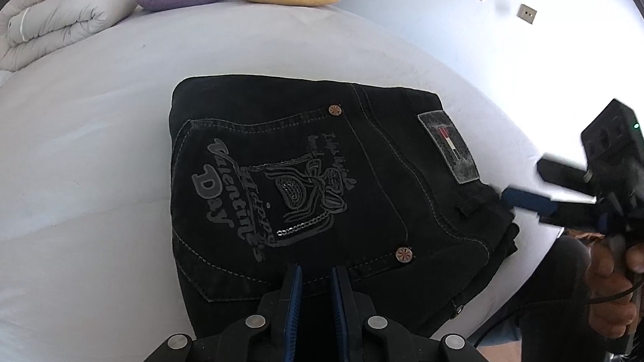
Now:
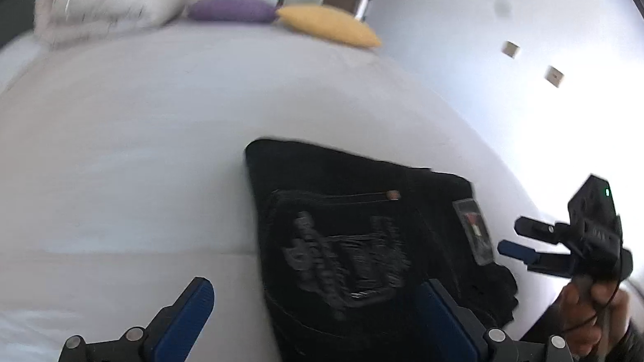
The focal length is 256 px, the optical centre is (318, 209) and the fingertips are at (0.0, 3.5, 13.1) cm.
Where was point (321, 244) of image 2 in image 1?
[237, 172]
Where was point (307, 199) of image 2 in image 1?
[226, 127]
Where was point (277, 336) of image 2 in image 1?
[180, 280]
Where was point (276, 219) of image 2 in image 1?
[185, 149]
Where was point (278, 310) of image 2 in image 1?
[180, 246]
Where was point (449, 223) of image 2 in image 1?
[413, 135]
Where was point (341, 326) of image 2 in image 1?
[261, 270]
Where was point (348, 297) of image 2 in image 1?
[270, 234]
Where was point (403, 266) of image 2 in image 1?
[344, 187]
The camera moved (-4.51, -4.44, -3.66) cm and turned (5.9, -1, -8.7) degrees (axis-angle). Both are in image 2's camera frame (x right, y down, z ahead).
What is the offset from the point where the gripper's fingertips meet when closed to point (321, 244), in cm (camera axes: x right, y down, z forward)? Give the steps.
Same point in image 1: (237, 172)
Lens distortion: small
Corrected for the turn = (237, 172) rotated by (-5.9, 1, 8.7) degrees = (247, 187)
Disparity in x = 247 − 321 = -74 px
Pixels from centre = 247 − 318 = -71 px
Depth = (focal length × move right − pixels from centre × move ahead) ÷ disparity = (256 × (-4.51) − (-71) × (-3.66)) ÷ (-74) = (-1154.56 − 259.86) ÷ (-74) = -1414.42 ÷ (-74) = 19.1 cm
Right of the camera = (x − centre x) × depth ÷ focal length = (321 − 318) × 19.1 ÷ 256 = 0.2 cm
Down from the camera = (y − centre y) × depth ÷ focal length = (244 − 209) × 19.1 ÷ 256 = 2.6 cm
Offset = (right, down, depth) − fingertips = (0.2, 2.6, 19.1) − (0.0, 3.5, 13.1) = (0.2, -0.9, 6.0) cm
Is that point where the fingertips would close? no
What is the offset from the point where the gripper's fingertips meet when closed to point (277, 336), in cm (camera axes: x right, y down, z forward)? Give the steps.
Same point in image 1: (180, 280)
Lens distortion: too large to triangulate
Estimated depth ≈ 14.7 cm
Right of the camera ≈ -2.6 cm
Down from the camera ≈ 8.1 cm
Offset = (right, down, depth) − fingertips = (-2.6, 8.1, 14.7) − (0.0, 3.5, 13.1) = (-2.6, 4.6, 1.6) cm
Is that point where the fingertips would close? no
